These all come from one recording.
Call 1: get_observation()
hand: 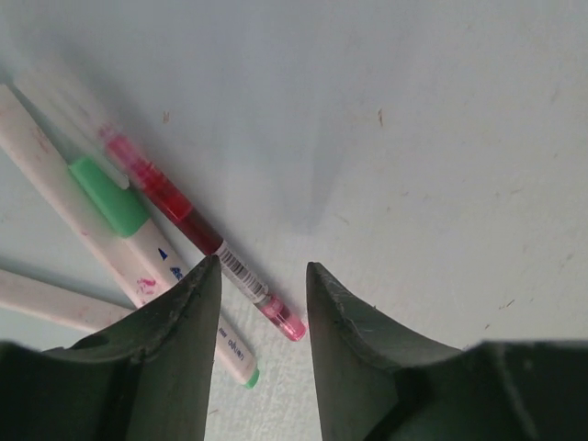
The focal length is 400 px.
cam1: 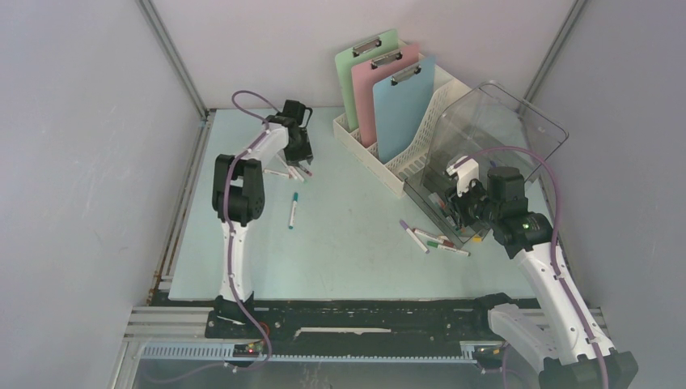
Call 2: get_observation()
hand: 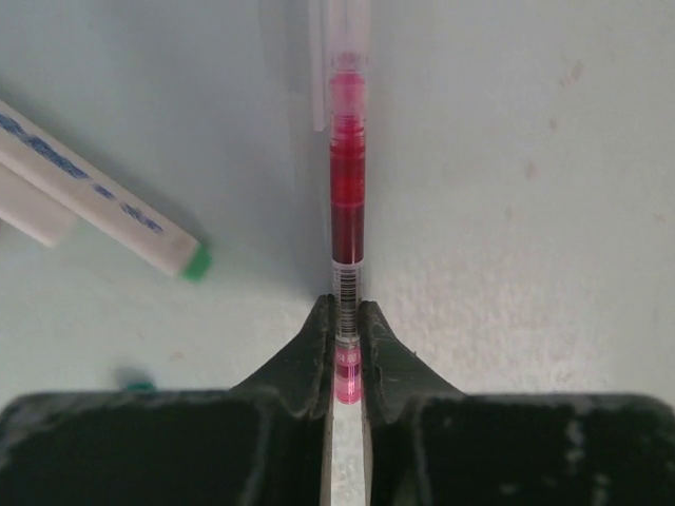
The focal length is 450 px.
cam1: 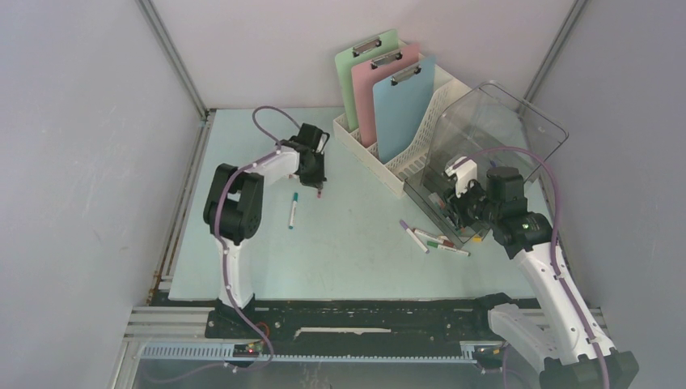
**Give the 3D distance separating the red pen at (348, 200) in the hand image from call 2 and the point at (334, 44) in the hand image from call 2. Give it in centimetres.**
Close to 4.0 centimeters.

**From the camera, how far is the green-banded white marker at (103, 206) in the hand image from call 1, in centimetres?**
12.8 centimeters or so.

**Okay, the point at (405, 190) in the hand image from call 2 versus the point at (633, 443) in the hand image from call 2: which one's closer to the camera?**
the point at (633, 443) in the hand image from call 2

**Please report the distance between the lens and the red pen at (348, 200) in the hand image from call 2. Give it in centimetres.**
Roughly 12.5 centimeters.

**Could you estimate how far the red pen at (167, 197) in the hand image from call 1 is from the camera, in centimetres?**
Estimated at 13.5 centimeters.

